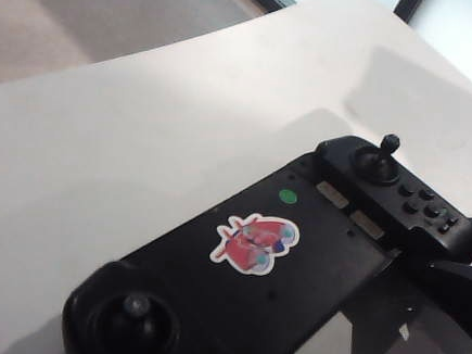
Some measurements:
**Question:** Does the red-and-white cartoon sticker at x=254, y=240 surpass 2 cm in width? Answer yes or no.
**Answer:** yes

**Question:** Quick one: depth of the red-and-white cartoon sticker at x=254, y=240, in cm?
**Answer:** Maybe 24.1 cm.

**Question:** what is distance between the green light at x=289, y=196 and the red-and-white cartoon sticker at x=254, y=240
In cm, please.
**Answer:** Straight line: 3.9 cm.

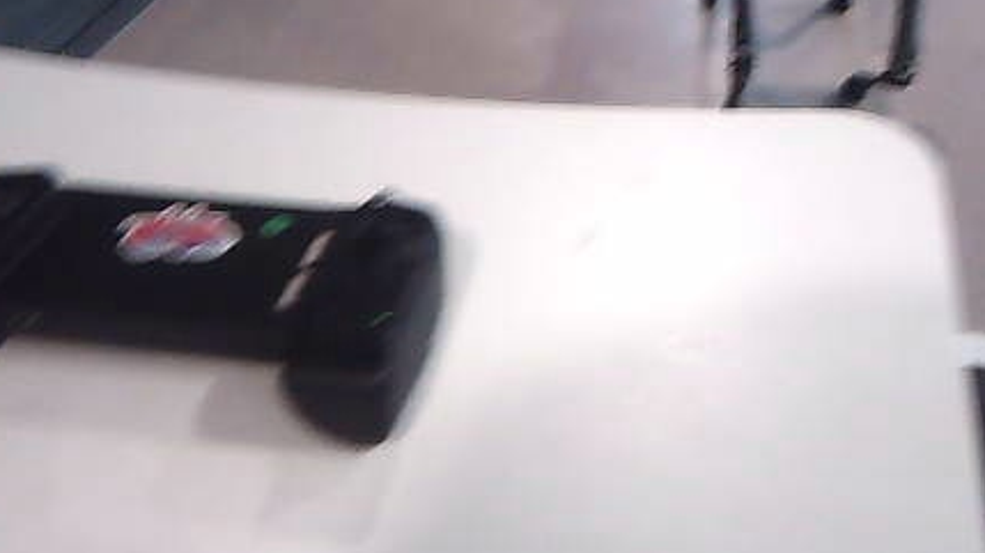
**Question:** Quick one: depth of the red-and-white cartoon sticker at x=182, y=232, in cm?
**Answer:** Maybe 42.9 cm.

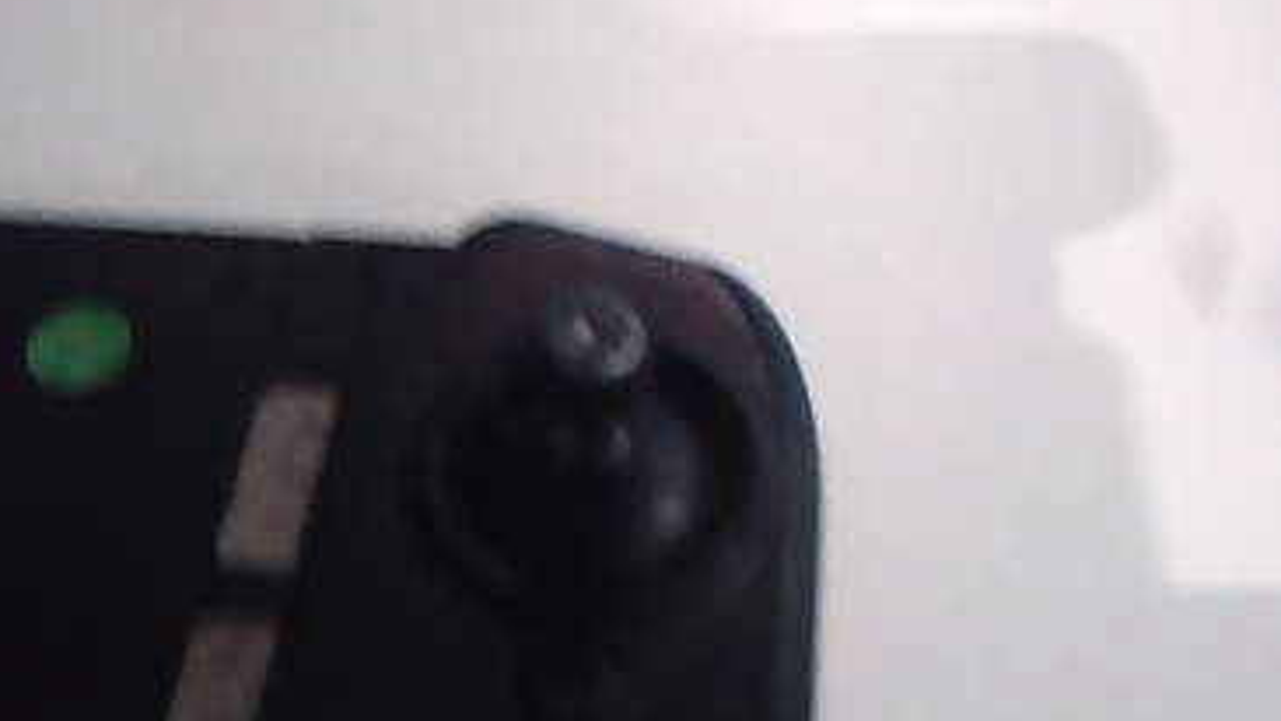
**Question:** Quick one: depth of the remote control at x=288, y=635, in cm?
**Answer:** Maybe 13.4 cm.

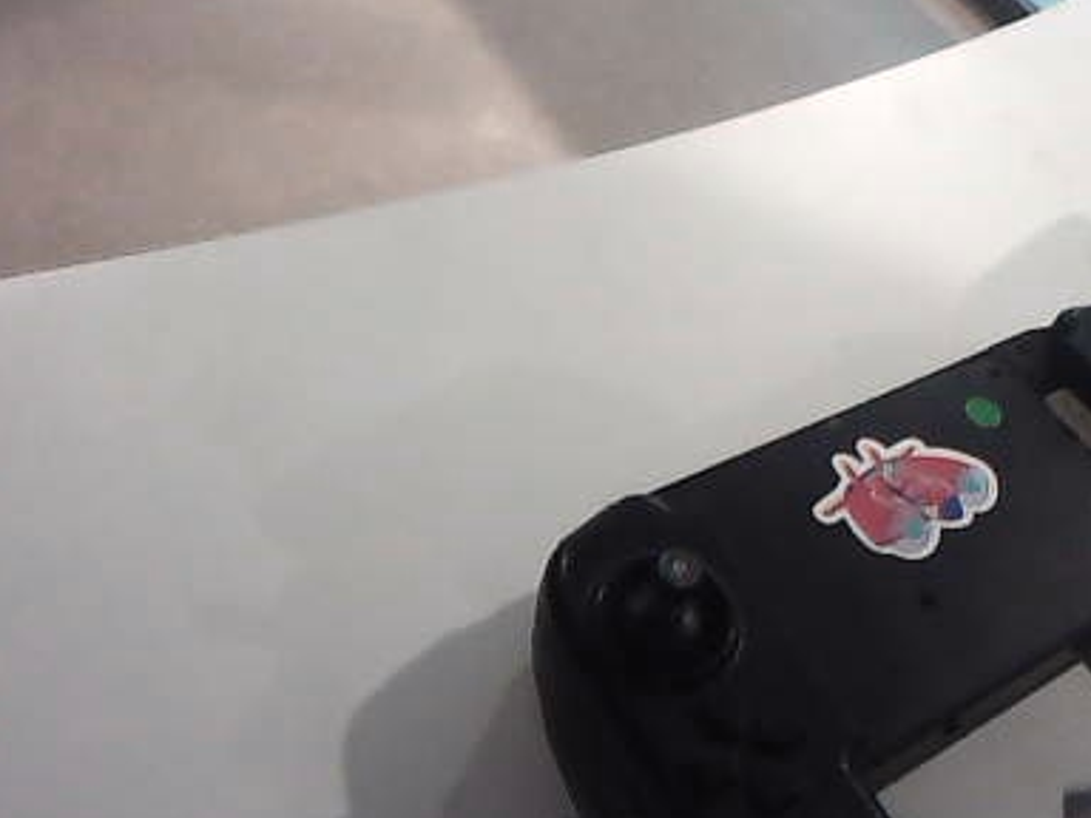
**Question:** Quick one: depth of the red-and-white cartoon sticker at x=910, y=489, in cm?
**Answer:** Maybe 31.7 cm.

